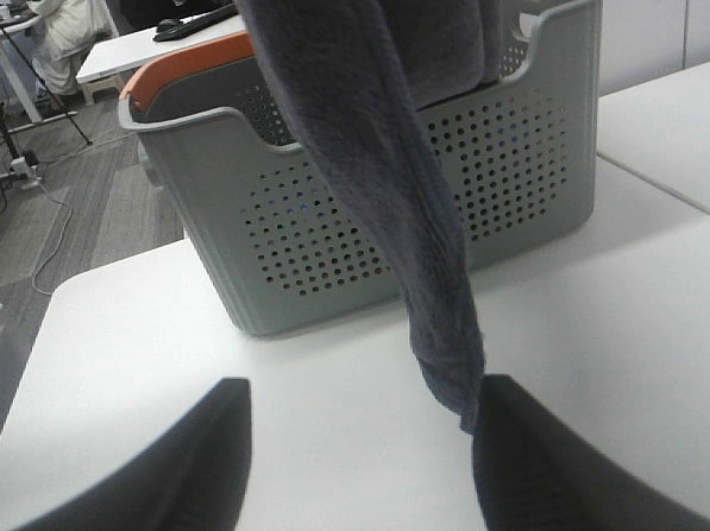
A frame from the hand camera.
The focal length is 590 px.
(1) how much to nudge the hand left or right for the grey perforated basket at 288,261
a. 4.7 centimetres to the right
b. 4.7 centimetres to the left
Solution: b.
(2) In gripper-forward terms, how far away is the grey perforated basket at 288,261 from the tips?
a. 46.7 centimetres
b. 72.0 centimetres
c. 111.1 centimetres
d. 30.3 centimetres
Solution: d.
